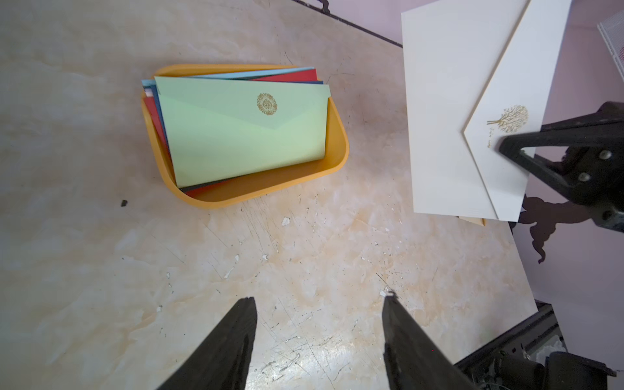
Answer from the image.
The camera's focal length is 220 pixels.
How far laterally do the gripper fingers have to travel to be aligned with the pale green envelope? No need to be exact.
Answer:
0.09 meters to the left.
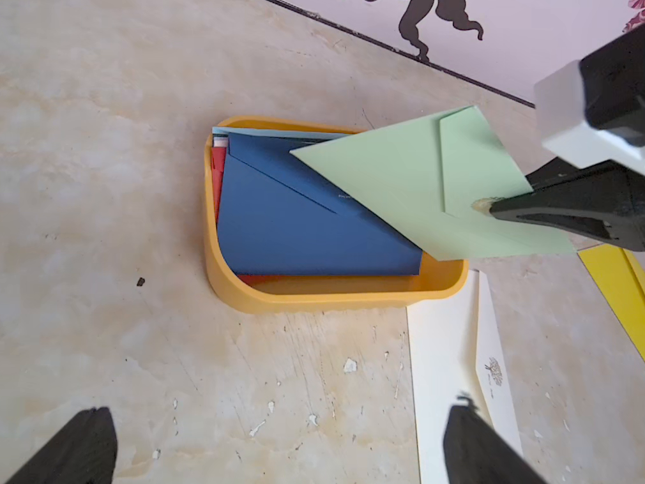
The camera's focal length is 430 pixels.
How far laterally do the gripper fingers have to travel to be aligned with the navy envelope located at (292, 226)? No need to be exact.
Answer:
0.02 meters to the right.
